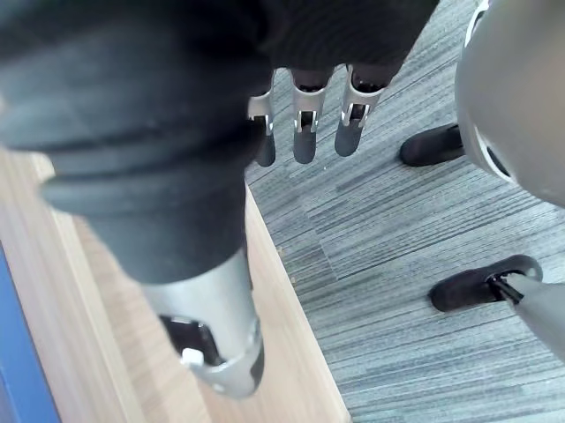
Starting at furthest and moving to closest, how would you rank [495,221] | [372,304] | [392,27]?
[372,304] → [495,221] → [392,27]

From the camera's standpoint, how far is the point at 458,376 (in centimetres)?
55.1

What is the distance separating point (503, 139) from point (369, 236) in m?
0.416

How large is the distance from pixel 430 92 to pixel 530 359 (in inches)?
21.76

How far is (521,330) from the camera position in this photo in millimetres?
502

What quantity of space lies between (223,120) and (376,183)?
584 mm

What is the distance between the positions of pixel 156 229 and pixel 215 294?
2.2 centimetres

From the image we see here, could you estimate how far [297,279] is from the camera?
68.0 cm

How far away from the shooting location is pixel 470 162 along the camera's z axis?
1.687ft

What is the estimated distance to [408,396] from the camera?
59.3cm

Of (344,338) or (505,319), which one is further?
(344,338)

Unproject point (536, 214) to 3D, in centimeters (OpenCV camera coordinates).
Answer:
(47.6, -1.3, 48.0)

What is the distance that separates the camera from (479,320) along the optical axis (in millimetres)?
528

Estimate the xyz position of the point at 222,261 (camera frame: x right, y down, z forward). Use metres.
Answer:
(-0.013, 0.010, 0.066)

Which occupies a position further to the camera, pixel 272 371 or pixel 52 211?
pixel 272 371

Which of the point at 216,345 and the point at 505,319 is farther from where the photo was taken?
the point at 505,319

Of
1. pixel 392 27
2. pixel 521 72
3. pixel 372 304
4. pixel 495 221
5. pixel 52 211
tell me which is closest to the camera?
pixel 392 27

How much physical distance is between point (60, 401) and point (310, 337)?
1.565ft

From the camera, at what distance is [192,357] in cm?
7.1

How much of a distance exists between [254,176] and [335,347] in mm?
475

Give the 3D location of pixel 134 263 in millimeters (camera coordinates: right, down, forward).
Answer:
(-31, 9, 60)

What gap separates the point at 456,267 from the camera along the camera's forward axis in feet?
1.763

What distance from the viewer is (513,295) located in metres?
0.417
